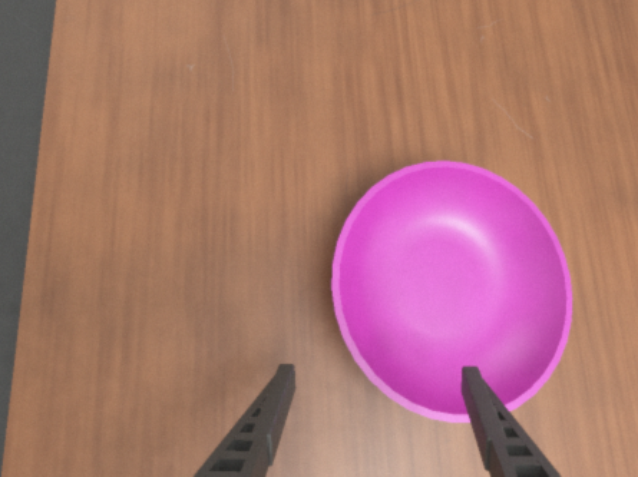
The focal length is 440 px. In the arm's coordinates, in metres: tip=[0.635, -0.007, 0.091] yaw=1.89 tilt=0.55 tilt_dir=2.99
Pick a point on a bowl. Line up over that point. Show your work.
Bowl: at (450, 288)
Spot straight below the gripper: (367, 374)
Error right in the image ≈ 0.047 m
Error up in the image ≈ 0.037 m
Image right, in the arm's axes = (cos(yaw), sin(yaw)) = (cos(1.89), sin(1.89)) = (-0.314, 0.949)
Image up, in the arm's axes = (-sin(yaw), cos(yaw)) = (-0.949, -0.314)
Move = error right × image right + error up × image up = 0.047 × (-0.314, 0.949) + 0.037 × (-0.949, -0.314) = (-0.050, 0.033) m
New position = tip + move = (0.635, -0.007) + (-0.050, 0.033) = (0.585, 0.026) m
Distance to move = √((-0.050)² + 0.033²) = 0.060 m
Lined up already (within 0.02 m)? 0.060 ≥ 0.02, so no
